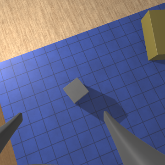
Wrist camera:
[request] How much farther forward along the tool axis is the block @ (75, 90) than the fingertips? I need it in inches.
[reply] 10.6 in.
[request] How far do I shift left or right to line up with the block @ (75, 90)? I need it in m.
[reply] 0.021 m to the right.
